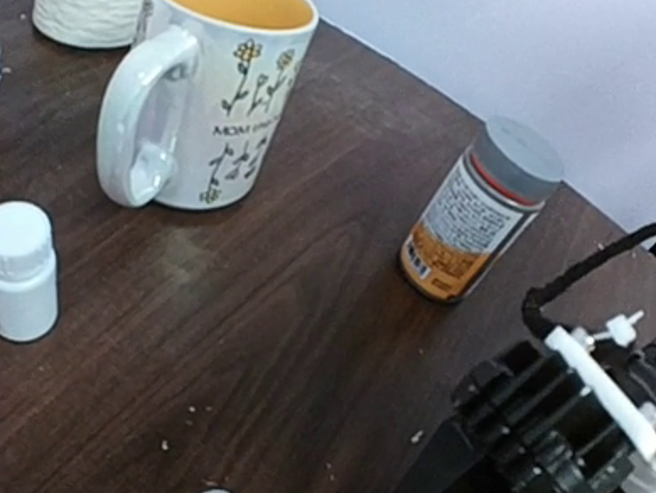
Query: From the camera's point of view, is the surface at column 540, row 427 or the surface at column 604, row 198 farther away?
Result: surface at column 604, row 198
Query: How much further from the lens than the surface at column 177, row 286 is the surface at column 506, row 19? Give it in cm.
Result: 27
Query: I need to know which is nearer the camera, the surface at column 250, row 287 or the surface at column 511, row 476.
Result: surface at column 511, row 476
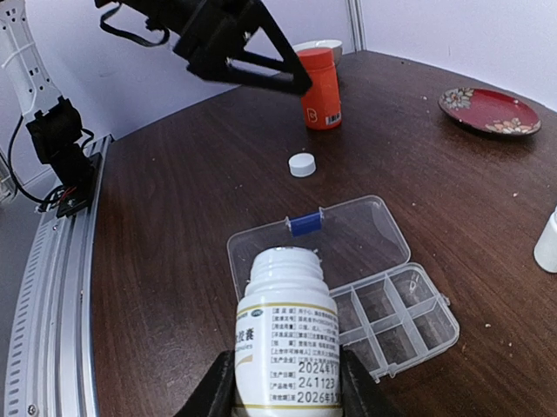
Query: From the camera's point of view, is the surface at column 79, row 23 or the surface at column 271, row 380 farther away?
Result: surface at column 79, row 23
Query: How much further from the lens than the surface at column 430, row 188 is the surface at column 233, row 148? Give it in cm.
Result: 14
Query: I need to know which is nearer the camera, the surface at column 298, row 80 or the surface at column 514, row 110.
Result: surface at column 298, row 80
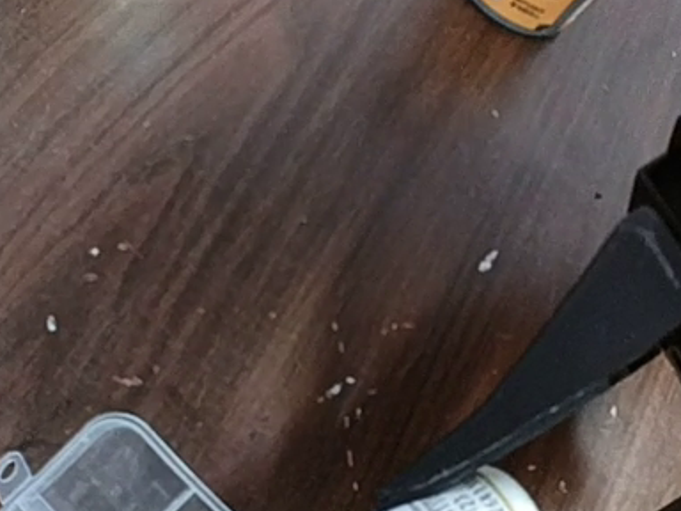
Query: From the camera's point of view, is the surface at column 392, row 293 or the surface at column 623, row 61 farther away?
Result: surface at column 623, row 61
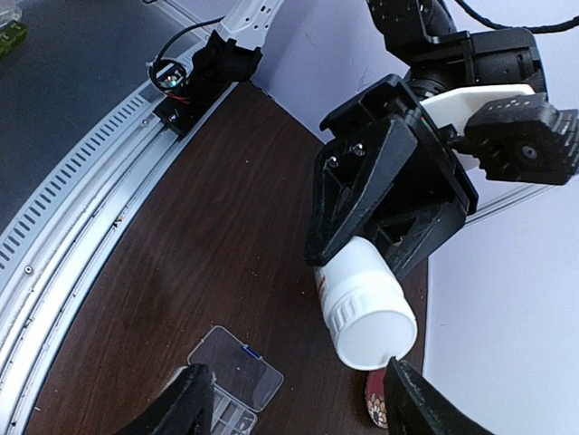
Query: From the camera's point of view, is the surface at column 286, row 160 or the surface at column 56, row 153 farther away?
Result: surface at column 286, row 160
